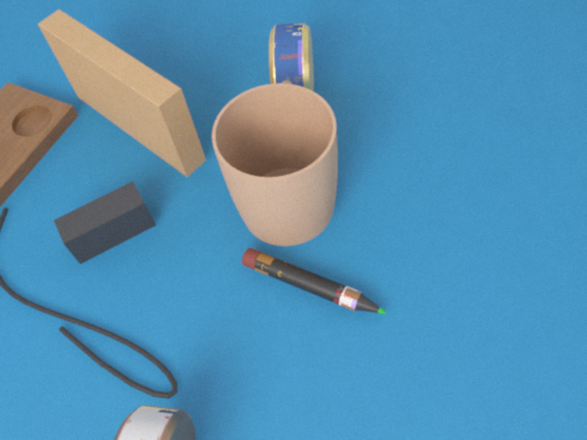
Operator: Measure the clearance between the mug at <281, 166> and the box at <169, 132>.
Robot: 50 mm
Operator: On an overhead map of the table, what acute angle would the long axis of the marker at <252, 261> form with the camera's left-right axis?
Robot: 27°
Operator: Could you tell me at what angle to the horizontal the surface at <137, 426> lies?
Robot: 30°
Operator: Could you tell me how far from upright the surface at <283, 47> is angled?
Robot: 73°
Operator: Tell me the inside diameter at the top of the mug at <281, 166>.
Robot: 90 mm
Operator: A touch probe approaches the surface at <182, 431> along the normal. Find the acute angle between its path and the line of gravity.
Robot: 90°
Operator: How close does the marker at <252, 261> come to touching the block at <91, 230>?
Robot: 94 mm
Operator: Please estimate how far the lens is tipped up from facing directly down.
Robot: 33°
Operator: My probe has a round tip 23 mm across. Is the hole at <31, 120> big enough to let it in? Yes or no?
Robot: yes
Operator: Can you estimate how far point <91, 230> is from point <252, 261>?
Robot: 139 mm
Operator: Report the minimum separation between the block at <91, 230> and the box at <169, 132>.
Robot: 46 mm
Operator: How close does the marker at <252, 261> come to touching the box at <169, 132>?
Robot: 108 mm
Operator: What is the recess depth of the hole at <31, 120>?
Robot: 7 mm
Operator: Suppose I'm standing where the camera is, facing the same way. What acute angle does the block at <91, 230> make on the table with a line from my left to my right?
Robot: 30°
